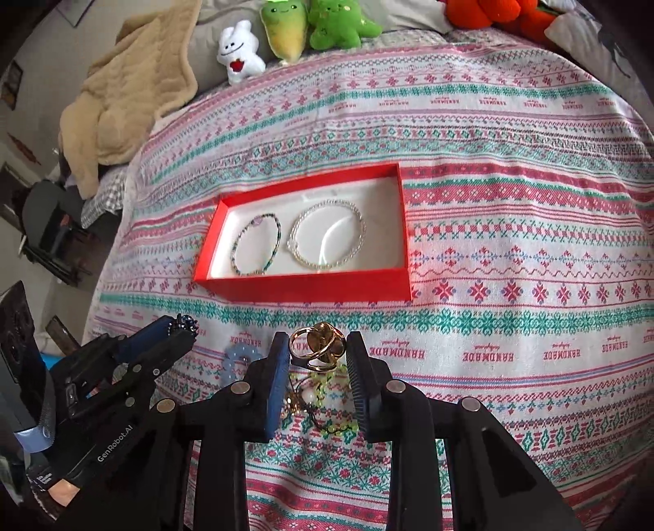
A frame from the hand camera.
What's the depth of pixel [316, 296] in this frame?
20.1cm.

Q: distance between pixel [458, 433] and pixel [316, 296]?
15.4cm.

Which is farther from the spot the photo was taken from, pixel [127, 289] or pixel [458, 433]?
Pixel [127, 289].

i need the depth for pixel [458, 360]
15.5cm.

How far is pixel [223, 154] from where the picture was taken?
34.8cm.

From this vantage point, how far off is pixel [251, 111]?
37.1cm.

Tell me if pixel [113, 311] is nearer to the camera than 70cm. Yes or no?
Yes.

